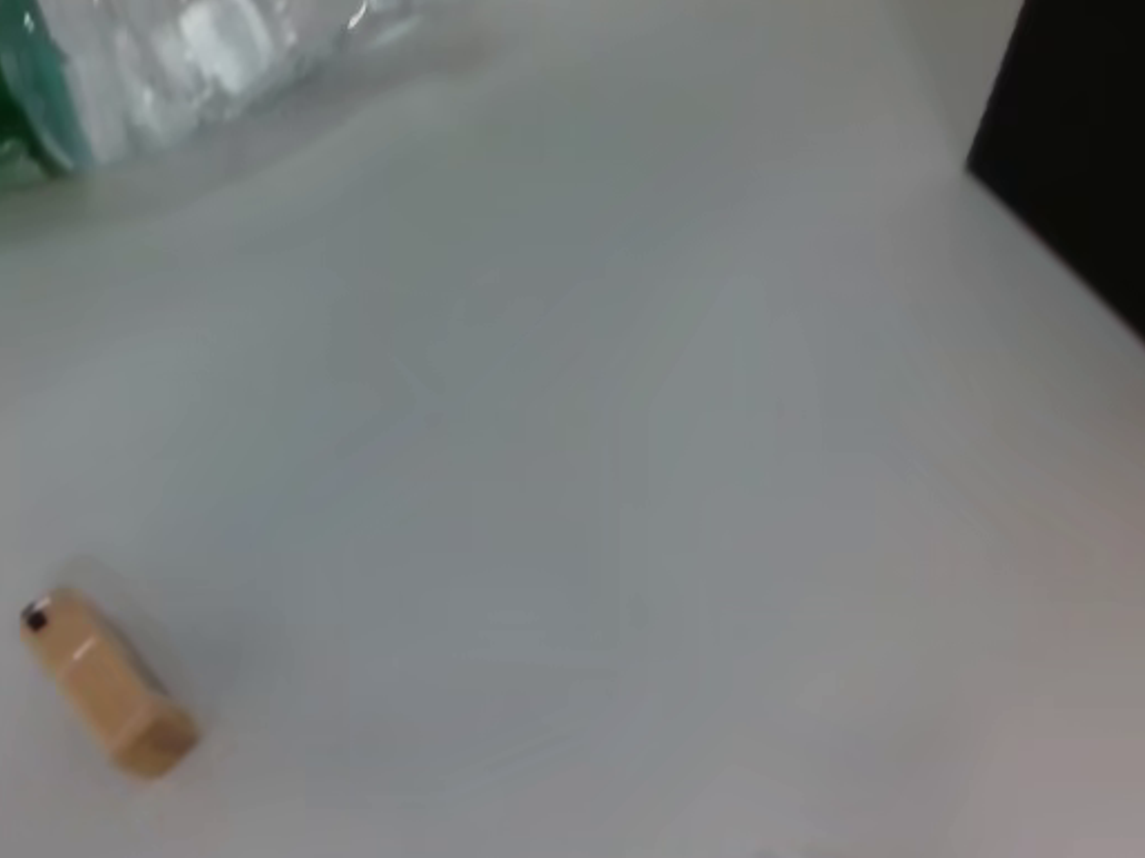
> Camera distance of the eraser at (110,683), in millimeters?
230
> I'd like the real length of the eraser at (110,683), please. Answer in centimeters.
3.8
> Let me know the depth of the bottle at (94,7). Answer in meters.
0.262
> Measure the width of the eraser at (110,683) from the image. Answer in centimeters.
1.4
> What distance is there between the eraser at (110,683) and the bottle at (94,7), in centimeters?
12.8
